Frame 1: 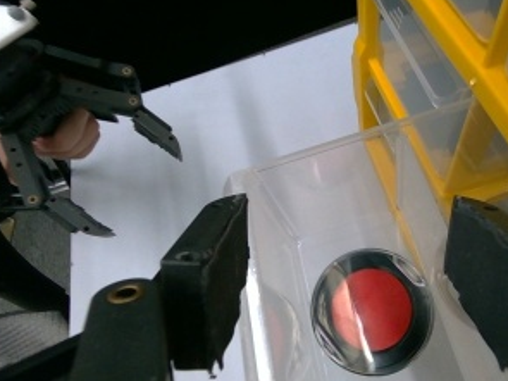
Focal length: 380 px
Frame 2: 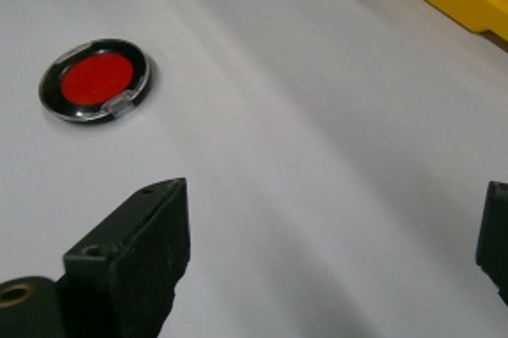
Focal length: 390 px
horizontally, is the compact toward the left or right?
left
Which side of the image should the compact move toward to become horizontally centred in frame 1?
left
